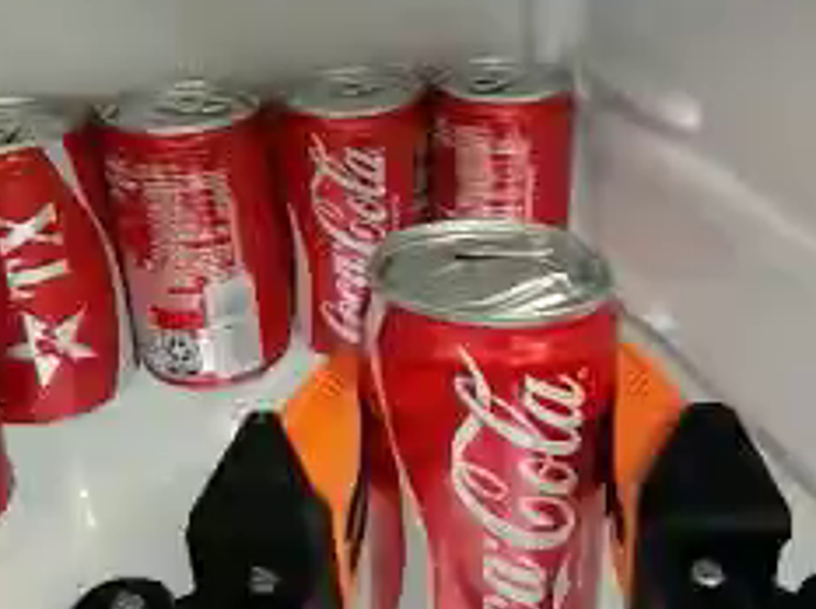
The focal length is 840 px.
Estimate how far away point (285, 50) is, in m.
0.329
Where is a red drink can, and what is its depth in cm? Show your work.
Location: (201, 236)
Opposite edges: (172, 87), (232, 382)
Apparent size = √((232 − 172)² + (382 − 87)²) = 301 px
Actual size ≈ 10.6 cm
Depth = focal length × actual size ÷ apparent size = 840 × 10.6 ÷ 301 = 29.6 cm
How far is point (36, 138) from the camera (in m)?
0.255
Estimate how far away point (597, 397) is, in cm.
16.6
